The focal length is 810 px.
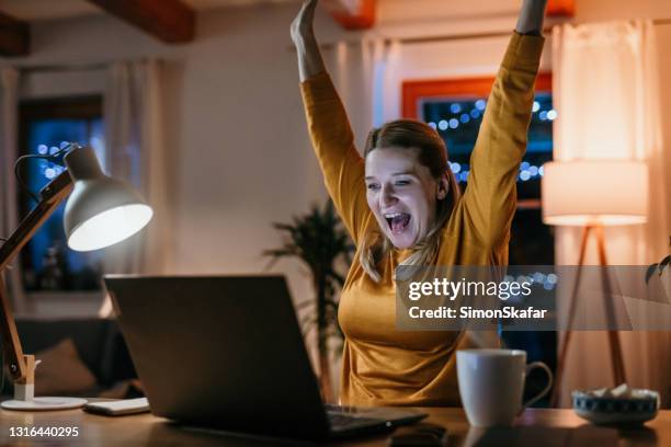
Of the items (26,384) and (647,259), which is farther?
(647,259)

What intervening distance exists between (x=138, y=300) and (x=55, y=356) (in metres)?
3.59

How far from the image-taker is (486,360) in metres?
1.06

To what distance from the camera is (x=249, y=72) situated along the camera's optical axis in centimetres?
548

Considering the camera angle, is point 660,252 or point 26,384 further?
point 660,252

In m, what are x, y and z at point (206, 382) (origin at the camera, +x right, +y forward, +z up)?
(-0.17, 1.09, -0.21)

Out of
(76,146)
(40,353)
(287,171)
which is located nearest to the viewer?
(76,146)

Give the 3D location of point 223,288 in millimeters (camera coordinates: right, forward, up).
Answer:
(-139, 1003, -81)

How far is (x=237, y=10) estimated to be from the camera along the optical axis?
5.54 meters

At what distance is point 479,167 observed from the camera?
1.42 meters

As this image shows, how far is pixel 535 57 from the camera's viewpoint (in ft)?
4.24

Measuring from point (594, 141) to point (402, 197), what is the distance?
338 cm

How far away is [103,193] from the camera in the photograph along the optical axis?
1265 millimetres

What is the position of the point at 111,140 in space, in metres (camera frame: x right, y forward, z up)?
(-1.55, 5.58, 0.57)

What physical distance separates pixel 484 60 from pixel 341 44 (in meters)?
0.91

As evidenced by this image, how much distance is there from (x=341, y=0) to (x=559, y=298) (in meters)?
2.13

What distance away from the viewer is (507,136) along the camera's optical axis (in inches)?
53.4

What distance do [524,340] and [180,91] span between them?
287 cm

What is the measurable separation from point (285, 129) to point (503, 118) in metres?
4.11

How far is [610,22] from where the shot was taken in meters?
4.68

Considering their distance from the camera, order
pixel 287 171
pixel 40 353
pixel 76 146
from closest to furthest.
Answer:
1. pixel 76 146
2. pixel 40 353
3. pixel 287 171

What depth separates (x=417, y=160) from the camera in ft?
5.17

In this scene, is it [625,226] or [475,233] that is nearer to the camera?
[475,233]
